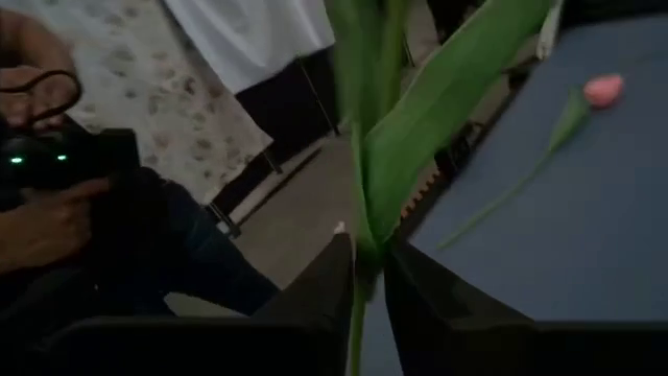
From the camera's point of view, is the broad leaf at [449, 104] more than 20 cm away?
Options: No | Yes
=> No
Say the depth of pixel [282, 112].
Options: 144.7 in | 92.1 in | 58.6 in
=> 92.1 in
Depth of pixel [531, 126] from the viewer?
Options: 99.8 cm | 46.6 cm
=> 46.6 cm
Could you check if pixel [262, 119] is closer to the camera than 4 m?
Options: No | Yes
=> Yes
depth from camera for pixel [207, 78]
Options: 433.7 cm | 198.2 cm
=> 198.2 cm
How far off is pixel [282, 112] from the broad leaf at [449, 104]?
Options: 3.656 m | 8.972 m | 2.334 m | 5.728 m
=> 2.334 m
